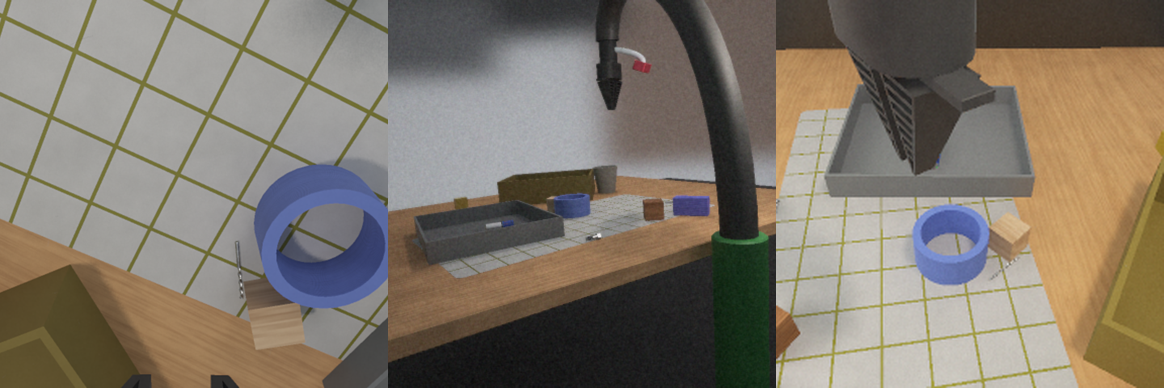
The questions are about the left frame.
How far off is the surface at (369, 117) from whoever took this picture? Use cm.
The depth is 36 cm.
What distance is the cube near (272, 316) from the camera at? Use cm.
I'd estimate 38 cm.
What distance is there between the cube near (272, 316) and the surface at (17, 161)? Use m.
About 0.23 m.
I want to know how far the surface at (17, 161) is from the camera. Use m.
Somewhere near 0.37 m.
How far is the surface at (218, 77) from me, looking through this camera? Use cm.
About 35 cm.
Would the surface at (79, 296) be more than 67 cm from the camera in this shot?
no
